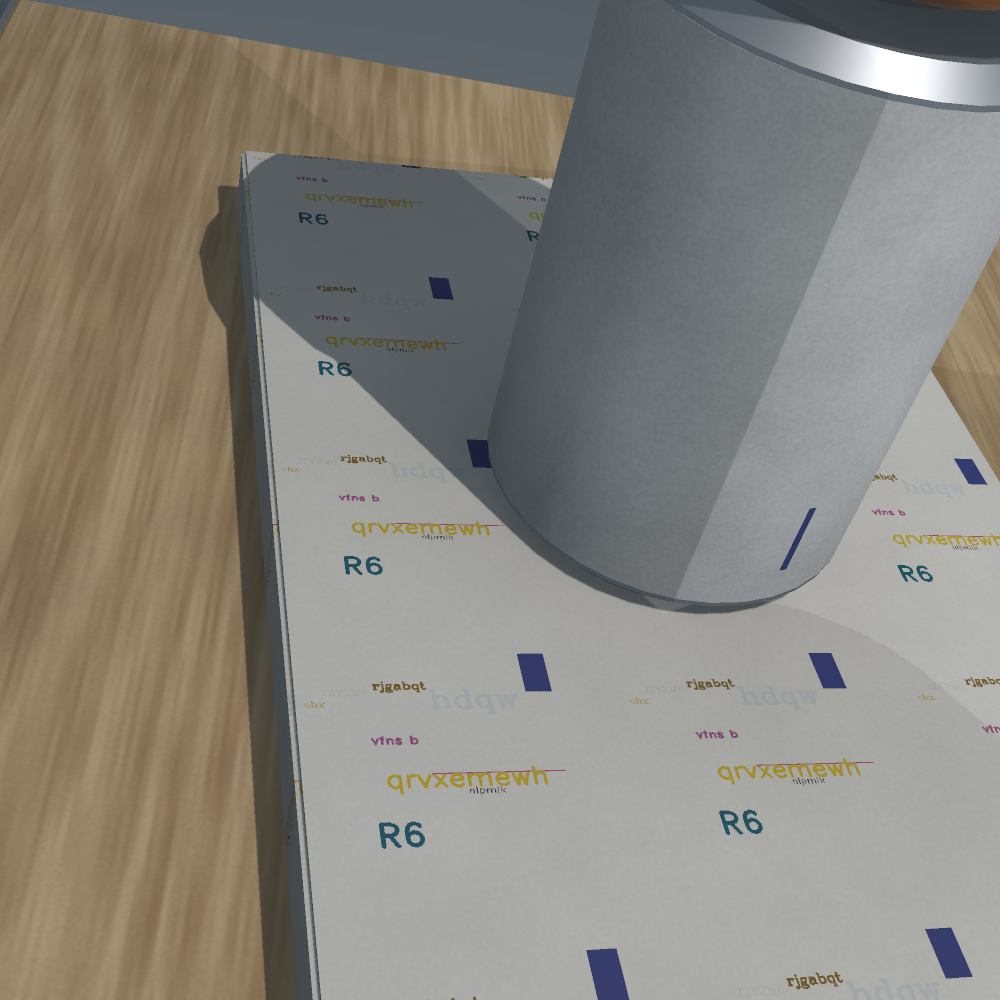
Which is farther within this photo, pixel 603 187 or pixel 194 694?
pixel 194 694

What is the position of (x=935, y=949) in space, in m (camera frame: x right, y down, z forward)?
(0.068, 0.070, 0.218)

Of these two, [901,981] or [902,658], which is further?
[902,658]

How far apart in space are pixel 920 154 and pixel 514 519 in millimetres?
106

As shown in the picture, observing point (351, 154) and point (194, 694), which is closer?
point (194, 694)

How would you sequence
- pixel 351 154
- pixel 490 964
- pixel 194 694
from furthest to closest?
pixel 351 154, pixel 194 694, pixel 490 964

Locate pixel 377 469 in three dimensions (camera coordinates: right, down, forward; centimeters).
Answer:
(-2.4, -0.6, 27.1)

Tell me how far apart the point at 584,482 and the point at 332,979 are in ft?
0.312

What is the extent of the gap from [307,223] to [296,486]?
0.296 feet

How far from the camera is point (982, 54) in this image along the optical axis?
0.194m

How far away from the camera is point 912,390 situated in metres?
0.237

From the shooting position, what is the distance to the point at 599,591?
0.852 feet

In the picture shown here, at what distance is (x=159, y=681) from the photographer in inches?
9.61

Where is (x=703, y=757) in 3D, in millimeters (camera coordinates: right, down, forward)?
(34, 43, 236)

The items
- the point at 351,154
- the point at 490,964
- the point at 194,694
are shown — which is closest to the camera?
the point at 490,964

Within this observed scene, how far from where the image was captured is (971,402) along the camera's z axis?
14.19 inches

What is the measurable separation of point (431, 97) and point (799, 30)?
0.807 feet

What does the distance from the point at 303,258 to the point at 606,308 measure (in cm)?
11.3

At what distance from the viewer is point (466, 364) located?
30.1 cm

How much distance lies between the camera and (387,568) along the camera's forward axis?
0.253 m

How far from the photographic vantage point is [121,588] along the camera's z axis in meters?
0.258

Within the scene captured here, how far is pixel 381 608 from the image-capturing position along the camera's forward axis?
245mm

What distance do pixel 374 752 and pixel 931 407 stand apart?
0.170 m
